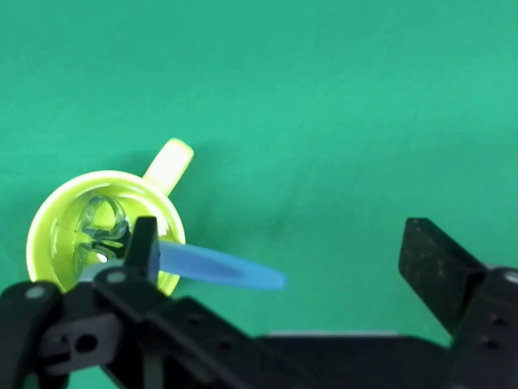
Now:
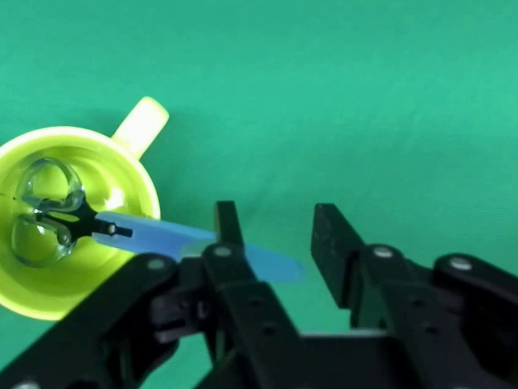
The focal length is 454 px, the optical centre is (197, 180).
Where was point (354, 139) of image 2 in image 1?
[364, 149]
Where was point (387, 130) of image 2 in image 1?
[392, 137]
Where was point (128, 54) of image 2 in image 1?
[155, 101]
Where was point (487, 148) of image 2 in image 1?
[487, 141]
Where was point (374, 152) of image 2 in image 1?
[383, 157]
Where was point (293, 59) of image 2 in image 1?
[299, 86]
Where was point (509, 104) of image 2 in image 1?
[501, 99]
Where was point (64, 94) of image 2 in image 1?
[105, 143]
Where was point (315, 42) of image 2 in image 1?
[316, 68]
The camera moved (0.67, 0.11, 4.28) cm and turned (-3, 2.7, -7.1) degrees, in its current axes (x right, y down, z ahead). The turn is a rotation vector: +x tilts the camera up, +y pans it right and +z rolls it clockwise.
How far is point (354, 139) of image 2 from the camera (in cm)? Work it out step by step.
Same point in image 1: (364, 149)
Lens distortion: small
With the camera's turn undone = (364, 149) rotated by (3, -2.7, 7.1) degrees = (345, 145)
Shift in x = 345 - 354 = -9 px, too small to triangulate
Estimated depth ≈ 32.7 cm
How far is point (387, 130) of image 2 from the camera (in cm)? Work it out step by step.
Same point in image 1: (392, 137)
Lens distortion: small
With the camera's turn undone = (392, 137) rotated by (3, -2.7, 7.1) degrees = (373, 137)
Shift in x = 373 - 387 = -14 px
Pixels from centre = 373 - 197 = 176 px
Depth = (focal length · move right - pixels from centre · move ahead) / shift = (454 · 0.67 - 176 · 4.28) / (-14) = (304.18 - 753.28) / (-14) = -449.1 / (-14) = 32.1 cm
